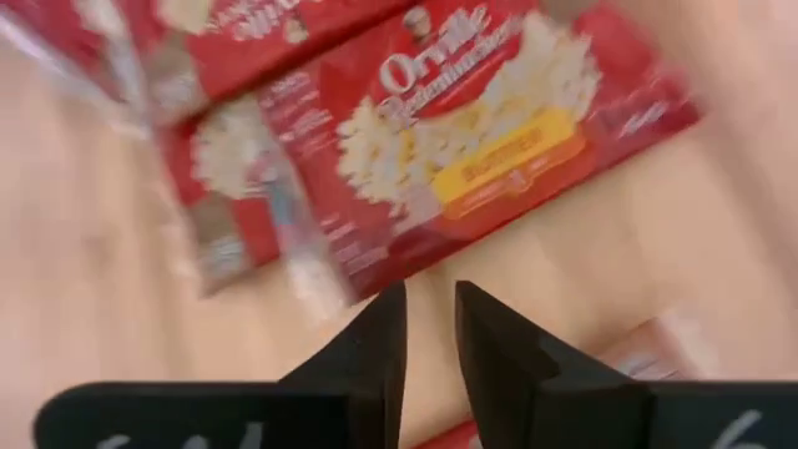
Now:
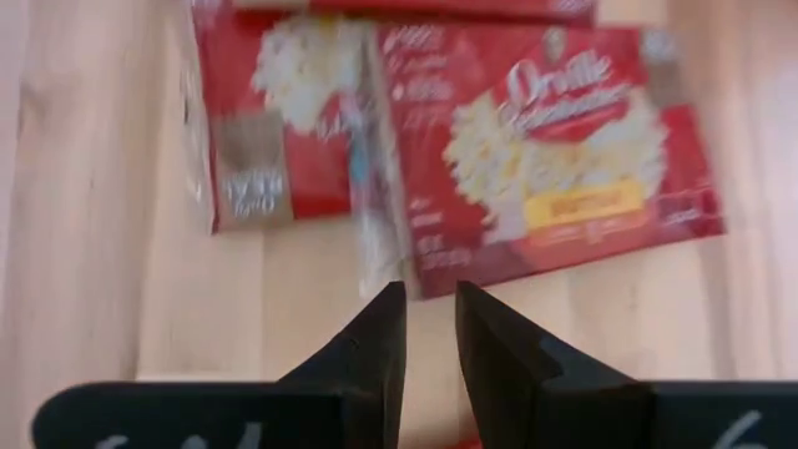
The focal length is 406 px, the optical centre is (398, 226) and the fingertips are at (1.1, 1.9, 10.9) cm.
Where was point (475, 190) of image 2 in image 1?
[376, 189]
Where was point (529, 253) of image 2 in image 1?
[450, 228]
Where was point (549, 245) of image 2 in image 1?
[470, 212]
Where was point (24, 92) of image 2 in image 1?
[86, 245]
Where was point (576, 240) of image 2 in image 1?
[500, 196]
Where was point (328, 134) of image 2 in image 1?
[259, 192]
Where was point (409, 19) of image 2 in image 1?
[280, 75]
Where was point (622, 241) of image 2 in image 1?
[564, 175]
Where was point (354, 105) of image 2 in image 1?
[267, 161]
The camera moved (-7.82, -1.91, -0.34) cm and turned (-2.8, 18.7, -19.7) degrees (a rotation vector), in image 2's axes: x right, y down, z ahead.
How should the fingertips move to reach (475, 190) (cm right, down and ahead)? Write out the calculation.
Same point in image 1: (376, 189)
Lens distortion: small
Corrected for the turn = (376, 189) rotated by (2.8, -18.7, 19.7) degrees = (257, 136)
Shift in x = 257 − 475 = -218 px
Pixels from centre = 257 − 398 = -141 px
Depth = (focal length × move right − pixels from centre × move ahead) ÷ shift = (406 × (-7.82) − (-141) × (-0.34)) ÷ (-218) = (-3174.92 − 47.94) ÷ (-218) = -3222.86 ÷ (-218) = 14.8 cm
Right of the camera = (x − centre x) × depth ÷ focal length = (475 − 398) × 14.8 ÷ 406 = 2.8 cm
Down from the camera = (y − centre y) × depth ÷ focal length = (190 − 226) × 14.8 ÷ 406 = -1.3 cm
From the fingertips = (right, down, depth) − fingertips = (2.8, -1.3, 14.8) − (1.1, 1.9, 10.9) = (1.7, -3.2, 3.9) cm
Between the fingers? no
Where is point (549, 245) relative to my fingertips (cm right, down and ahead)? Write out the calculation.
Same point in image 1: (470, 212)
Lens distortion: small
Corrected for the turn = (470, 212) rotated by (2.8, -18.7, 19.7) degrees = (343, 195)
Shift in x = 343 − 549 = -206 px
Pixels from centre = 343 − 398 = -55 px
Depth = (focal length × move right − pixels from centre × move ahead) ÷ shift = (406 × (-7.82) − (-55) × (-0.34)) ÷ (-206) = (-3174.92 − 18.7) ÷ (-206) = -3193.62 ÷ (-206) = 15.5 cm
Right of the camera = (x − centre x) × depth ÷ focal length = (549 − 398) × 15.5 ÷ 406 = 5.8 cm
Down from the camera = (y − centre y) × depth ÷ focal length = (245 − 226) × 15.5 ÷ 406 = 0.7 cm
From the fingertips = (right, down, depth) − fingertips = (5.8, 0.7, 15.5) − (1.1, 1.9, 10.9) = (4.7, -1.2, 4.6) cm
Between the fingers? no
